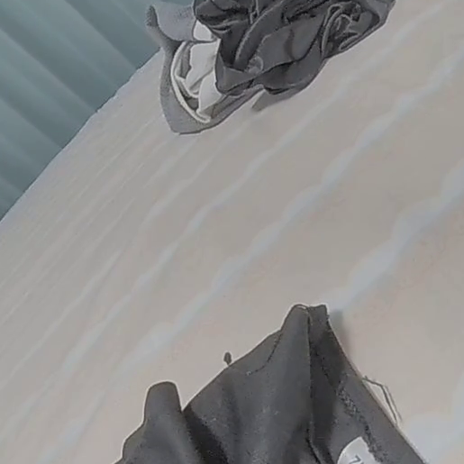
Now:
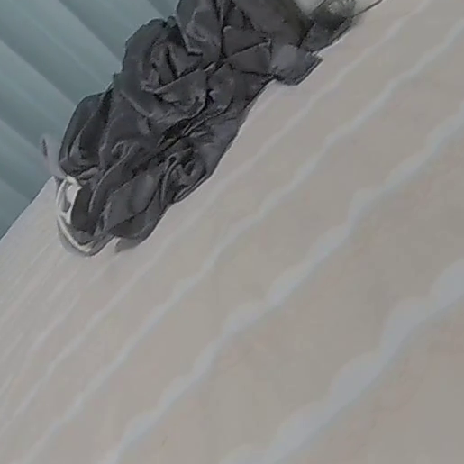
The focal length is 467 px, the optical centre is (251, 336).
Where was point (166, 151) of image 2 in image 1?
[321, 5]
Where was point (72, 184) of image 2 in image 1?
[204, 40]
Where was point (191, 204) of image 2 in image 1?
[367, 48]
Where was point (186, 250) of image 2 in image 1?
[391, 74]
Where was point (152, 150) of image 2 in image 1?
[306, 2]
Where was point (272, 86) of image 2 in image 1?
out of view
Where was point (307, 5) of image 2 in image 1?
out of view
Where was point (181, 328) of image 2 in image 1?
[437, 123]
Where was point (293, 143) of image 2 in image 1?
out of view
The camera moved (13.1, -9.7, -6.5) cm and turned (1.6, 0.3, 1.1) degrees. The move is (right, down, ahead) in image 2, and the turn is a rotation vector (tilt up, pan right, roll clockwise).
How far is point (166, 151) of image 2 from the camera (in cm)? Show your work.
Match in image 1: (321, 5)
Lens distortion: too large to triangulate
Estimated depth ≈ 40.8 cm
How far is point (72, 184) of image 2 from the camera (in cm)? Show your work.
Match in image 1: (204, 40)
Lens distortion: too large to triangulate
Estimated depth ≈ 45.9 cm
